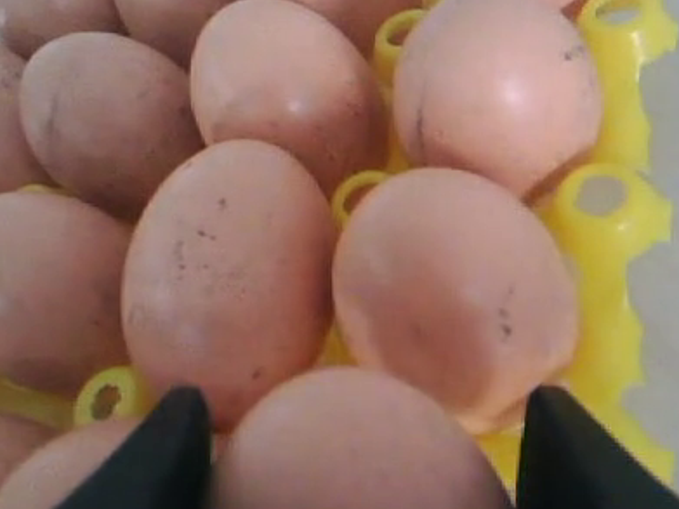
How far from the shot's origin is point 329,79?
18.3 cm

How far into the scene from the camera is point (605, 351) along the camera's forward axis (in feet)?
0.513

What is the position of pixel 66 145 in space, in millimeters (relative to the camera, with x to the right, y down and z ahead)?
(-64, -26, 205)

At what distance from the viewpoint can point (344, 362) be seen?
0.550ft

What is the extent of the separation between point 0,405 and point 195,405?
10.3 cm

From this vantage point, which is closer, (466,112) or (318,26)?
(466,112)

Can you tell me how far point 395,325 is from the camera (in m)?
0.143

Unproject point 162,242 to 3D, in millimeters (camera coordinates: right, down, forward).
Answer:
(-33, -2, 161)

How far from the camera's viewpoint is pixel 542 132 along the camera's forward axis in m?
0.161

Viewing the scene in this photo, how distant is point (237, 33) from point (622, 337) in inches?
4.05

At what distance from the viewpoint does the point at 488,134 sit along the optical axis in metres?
0.160

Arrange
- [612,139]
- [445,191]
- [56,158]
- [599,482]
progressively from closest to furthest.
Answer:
[599,482] → [445,191] → [612,139] → [56,158]

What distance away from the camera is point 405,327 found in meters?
0.141

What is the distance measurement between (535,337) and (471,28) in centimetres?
6.1

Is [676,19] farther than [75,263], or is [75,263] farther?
[676,19]

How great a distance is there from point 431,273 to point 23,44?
6.38 inches

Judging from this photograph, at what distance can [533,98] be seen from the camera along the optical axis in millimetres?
159

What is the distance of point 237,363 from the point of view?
15.4cm

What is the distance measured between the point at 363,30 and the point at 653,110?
0.078 metres

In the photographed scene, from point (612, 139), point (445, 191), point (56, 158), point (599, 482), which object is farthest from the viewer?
point (56, 158)

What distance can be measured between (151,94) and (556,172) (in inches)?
3.87

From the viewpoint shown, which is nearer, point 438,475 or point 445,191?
point 438,475

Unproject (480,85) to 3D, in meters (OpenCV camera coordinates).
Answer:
(0.026, -0.032, 0.158)
